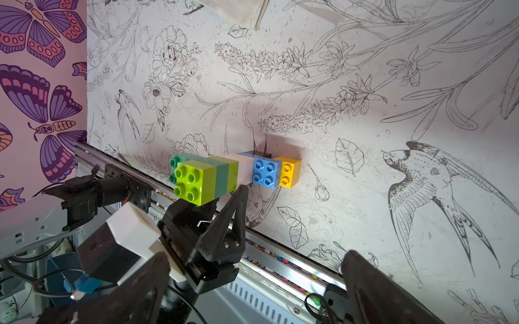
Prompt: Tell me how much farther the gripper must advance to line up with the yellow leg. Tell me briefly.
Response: Roughly 149 mm.

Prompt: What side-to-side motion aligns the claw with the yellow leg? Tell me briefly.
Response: Probably 44 mm to the right.

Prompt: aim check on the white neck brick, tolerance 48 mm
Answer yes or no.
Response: Yes.

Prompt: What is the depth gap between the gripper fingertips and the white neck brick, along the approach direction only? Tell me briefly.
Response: Estimated 136 mm.

